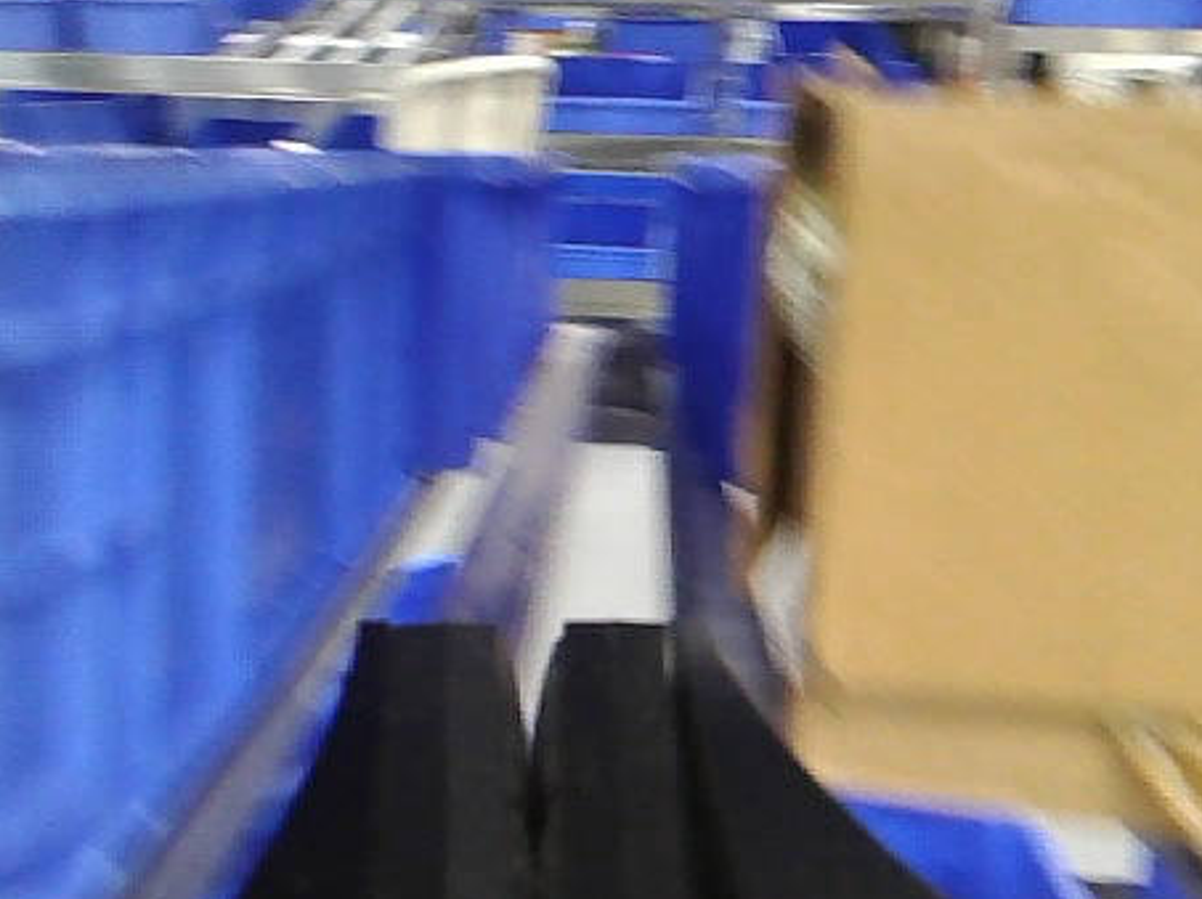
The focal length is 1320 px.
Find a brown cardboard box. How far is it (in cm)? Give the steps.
Pixel: (1089, 407)
Edge pixels: (1094, 705), (1102, 103)
Span in pixels = √((1102 − 1094)² + (705 − 103)²) = 602 px
Real span ≈ 14.9 cm
Distance = focal length × real span ÷ span in pixels = 1320 × 14.9 ÷ 602 = 32.7 cm
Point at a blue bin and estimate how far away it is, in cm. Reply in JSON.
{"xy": [51, 513], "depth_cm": 27.6}
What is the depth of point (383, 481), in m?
0.59
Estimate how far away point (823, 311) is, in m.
0.34
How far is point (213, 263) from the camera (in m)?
0.34
